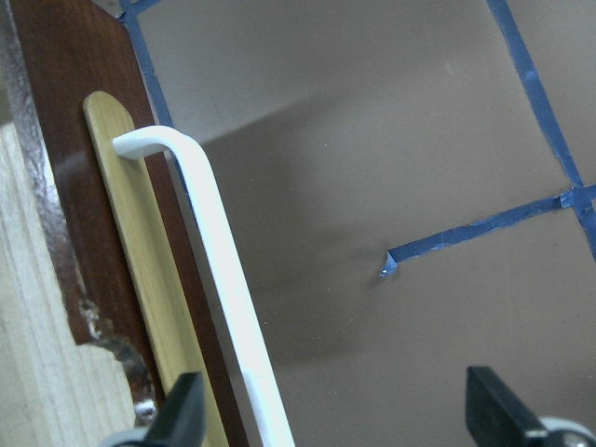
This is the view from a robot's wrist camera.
**What vertical offset, in the gripper frame, lies between the white bar handle and the gripper's approach axis? Tell me briefly.**
About 8.8 cm up.

**I need to line up with the white bar handle. How far sideways? Tell me briefly.**
Probably 7.2 cm left.

